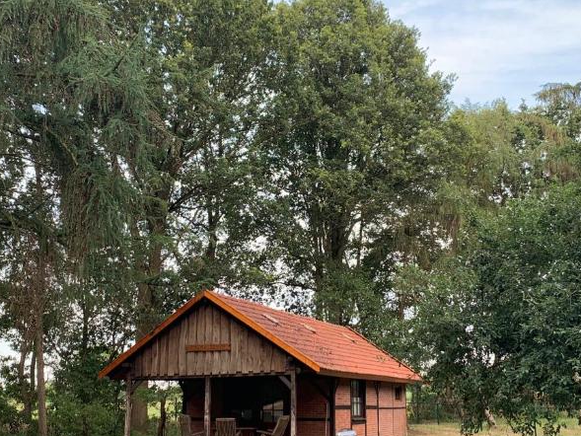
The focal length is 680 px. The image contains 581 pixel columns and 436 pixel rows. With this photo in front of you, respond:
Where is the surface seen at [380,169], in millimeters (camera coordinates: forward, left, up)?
(27496, -3607, 1955)

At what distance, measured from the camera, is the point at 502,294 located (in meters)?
10.3

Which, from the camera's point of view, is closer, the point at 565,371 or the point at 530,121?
the point at 565,371

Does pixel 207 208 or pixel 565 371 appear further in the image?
pixel 207 208

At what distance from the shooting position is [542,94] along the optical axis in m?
27.0

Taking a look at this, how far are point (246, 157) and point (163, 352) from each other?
33.3 ft

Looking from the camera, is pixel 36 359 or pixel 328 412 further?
pixel 36 359

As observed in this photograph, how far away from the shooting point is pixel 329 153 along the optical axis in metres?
28.8

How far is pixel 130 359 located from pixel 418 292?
877cm

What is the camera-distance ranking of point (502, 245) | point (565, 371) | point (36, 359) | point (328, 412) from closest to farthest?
point (565, 371)
point (502, 245)
point (328, 412)
point (36, 359)

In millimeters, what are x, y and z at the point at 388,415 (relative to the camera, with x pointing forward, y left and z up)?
(21324, -3072, -6227)

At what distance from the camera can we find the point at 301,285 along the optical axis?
99.8ft

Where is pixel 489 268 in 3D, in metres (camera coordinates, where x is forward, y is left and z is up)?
(10.65, -3.11, -0.80)

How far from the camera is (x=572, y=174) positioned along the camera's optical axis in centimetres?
2443

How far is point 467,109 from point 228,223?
40.8ft

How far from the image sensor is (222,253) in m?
26.8

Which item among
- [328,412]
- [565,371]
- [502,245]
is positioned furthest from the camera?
[328,412]

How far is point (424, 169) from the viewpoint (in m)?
27.3

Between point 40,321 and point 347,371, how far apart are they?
7641 mm

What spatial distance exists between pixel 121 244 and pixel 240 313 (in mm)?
7326

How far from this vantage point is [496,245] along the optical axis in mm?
10872

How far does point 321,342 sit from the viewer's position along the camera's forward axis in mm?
18685

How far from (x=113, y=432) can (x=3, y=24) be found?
19.6 meters
